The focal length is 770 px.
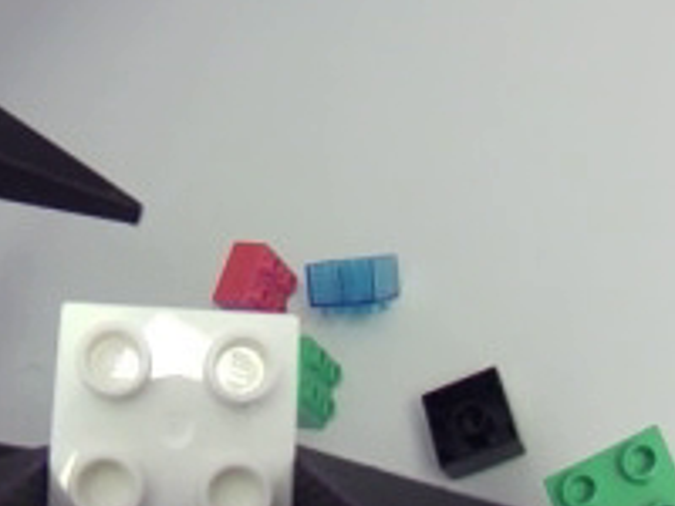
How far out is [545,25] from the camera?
38.8 cm

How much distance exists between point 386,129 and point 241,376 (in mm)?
315

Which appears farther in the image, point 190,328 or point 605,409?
point 605,409

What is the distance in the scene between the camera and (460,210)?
35.5cm

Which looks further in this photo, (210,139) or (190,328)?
(210,139)

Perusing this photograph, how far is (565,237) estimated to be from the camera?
32.5cm

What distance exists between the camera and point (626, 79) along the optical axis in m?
0.350

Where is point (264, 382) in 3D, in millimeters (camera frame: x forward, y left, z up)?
(97, 9, -17)

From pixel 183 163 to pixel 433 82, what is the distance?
0.159 meters

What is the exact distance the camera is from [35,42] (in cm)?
63.2

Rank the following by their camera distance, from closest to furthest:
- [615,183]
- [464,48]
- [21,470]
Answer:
[21,470], [615,183], [464,48]

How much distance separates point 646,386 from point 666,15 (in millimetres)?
194

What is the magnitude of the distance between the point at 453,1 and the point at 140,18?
26.3 centimetres

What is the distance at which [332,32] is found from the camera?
457 mm

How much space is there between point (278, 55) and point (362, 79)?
71 mm

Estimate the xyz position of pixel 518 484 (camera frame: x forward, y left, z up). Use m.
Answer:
(0.280, -0.071, -0.087)

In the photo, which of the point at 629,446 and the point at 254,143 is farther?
the point at 254,143

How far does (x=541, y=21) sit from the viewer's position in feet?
1.278

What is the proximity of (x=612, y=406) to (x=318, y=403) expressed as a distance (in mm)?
121

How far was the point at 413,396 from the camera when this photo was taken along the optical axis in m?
0.318

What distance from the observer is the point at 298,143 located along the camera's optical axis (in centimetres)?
42.1

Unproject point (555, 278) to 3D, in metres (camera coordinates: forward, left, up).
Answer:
(0.317, -0.093, -0.010)

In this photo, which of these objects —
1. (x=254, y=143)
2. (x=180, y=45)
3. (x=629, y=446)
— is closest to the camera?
(x=629, y=446)
